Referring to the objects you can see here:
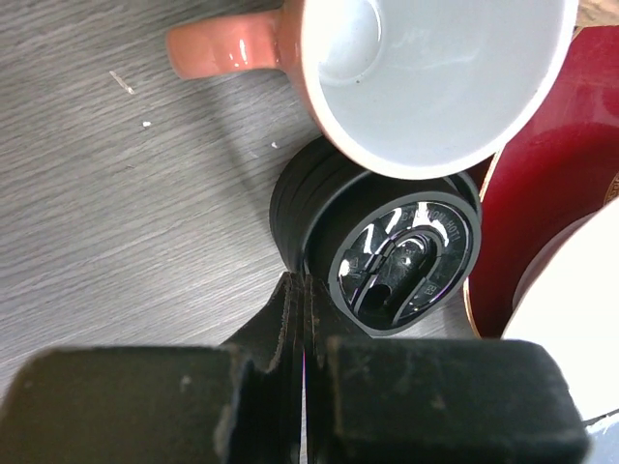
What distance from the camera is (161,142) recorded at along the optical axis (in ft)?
0.543

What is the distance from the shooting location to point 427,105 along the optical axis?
124mm

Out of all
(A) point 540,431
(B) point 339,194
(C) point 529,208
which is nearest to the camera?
(A) point 540,431

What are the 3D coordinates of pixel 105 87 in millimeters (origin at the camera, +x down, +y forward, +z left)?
(-59, 151, 82)

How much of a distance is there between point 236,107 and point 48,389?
0.497ft

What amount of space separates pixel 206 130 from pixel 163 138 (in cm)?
1.9

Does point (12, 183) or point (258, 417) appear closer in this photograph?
point (258, 417)

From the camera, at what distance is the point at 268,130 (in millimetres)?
174

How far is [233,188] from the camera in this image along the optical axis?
7.21 inches

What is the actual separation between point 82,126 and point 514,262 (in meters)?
0.254

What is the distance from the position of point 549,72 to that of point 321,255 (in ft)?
0.301

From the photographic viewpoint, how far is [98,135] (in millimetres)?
158

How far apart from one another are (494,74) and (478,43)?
1.3cm

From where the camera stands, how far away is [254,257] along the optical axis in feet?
0.667

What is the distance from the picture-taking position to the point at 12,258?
0.566 feet

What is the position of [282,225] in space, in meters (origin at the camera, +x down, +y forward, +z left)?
(-0.004, 0.167, 0.012)

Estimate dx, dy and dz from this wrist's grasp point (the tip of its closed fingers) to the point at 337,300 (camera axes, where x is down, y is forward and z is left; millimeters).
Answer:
(8, 2, -14)

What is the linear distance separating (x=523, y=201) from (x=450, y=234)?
10.0 centimetres

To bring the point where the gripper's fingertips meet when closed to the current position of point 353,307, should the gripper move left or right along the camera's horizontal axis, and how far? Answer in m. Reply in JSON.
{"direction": "right", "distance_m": 0.021}

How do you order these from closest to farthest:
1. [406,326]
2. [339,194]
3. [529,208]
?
[339,194] → [406,326] → [529,208]

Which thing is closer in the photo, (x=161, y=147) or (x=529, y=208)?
(x=161, y=147)

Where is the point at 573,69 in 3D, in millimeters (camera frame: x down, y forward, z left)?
(-85, 194, -136)

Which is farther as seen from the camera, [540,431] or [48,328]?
[48,328]

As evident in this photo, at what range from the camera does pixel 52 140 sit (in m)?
0.155

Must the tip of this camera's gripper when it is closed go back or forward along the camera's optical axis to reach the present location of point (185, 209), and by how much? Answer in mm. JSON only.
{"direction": "forward", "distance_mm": 33}

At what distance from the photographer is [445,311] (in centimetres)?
26.0

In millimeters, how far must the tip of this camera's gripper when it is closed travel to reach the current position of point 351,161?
51
